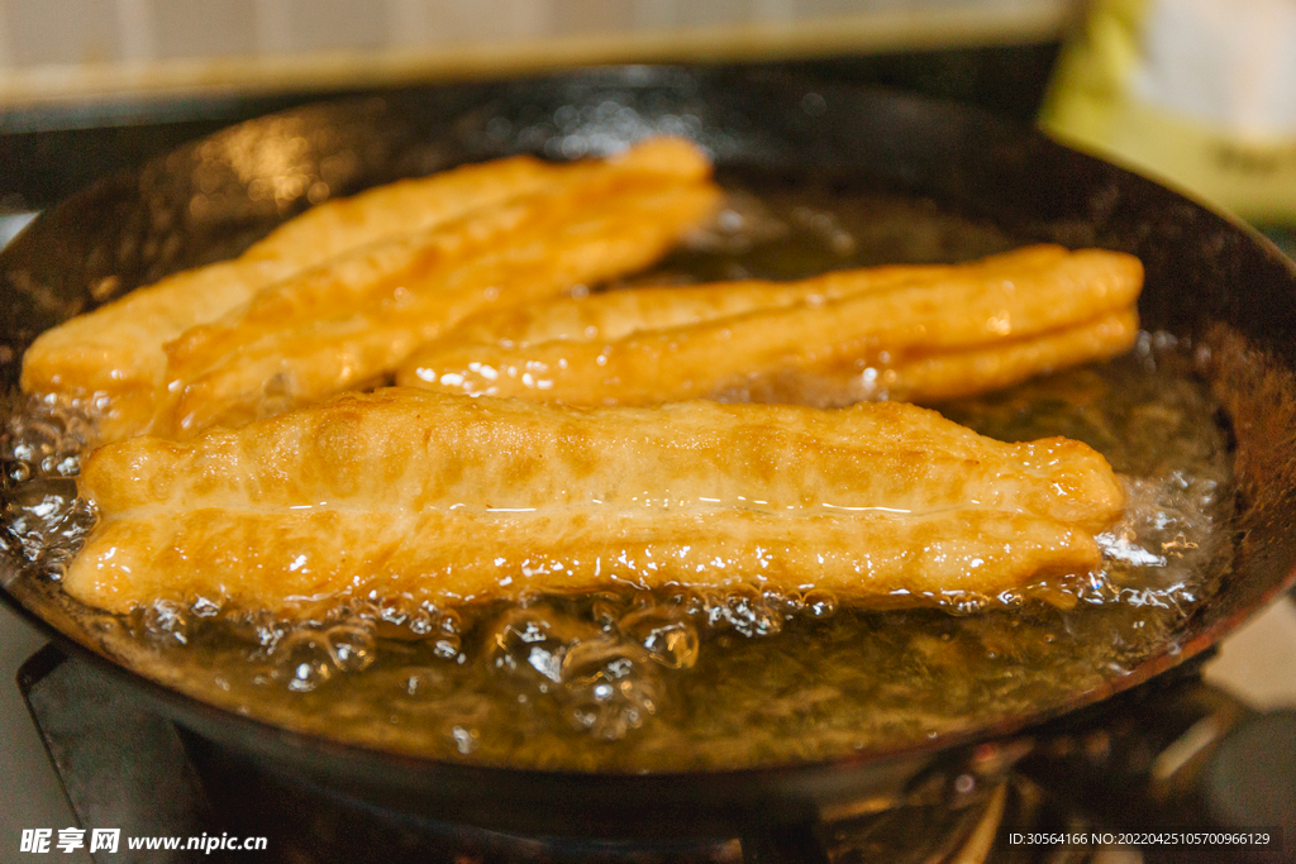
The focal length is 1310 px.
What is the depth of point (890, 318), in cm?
32.7
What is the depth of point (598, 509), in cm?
27.7
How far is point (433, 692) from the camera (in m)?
0.256
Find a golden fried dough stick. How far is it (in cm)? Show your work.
Position in the image: (585, 505)
Edges: (95, 505), (1121, 497)
Span in pixels = sqrt((1121 - 95)^2 + (505 - 497)^2) = 1026 px
Physical span ≈ 21.5 cm
Depth = focal length * physical span / span in pixels = 1310 * 21.5 / 1026 = 27.5 cm
